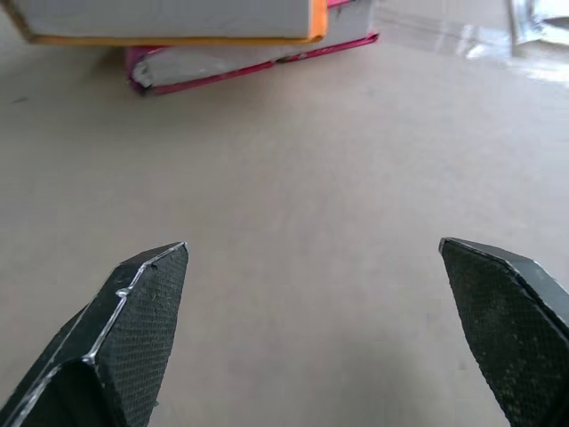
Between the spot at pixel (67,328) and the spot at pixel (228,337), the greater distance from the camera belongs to the spot at pixel (228,337).
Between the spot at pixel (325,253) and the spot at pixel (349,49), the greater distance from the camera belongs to the spot at pixel (349,49).
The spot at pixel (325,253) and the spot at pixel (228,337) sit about 0.045 m from each other.
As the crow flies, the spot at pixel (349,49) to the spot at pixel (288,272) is 0.164 m.
